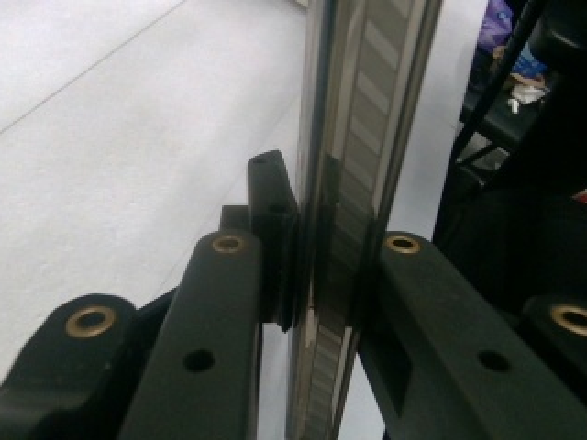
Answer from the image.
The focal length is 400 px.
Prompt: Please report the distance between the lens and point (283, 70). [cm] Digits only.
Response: 24.9

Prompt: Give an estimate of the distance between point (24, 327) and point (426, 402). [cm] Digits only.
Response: 13.2

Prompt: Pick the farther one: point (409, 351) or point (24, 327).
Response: point (24, 327)

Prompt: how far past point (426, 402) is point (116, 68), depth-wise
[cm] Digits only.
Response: 13.7

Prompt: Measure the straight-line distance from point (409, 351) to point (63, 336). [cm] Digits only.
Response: 5.5

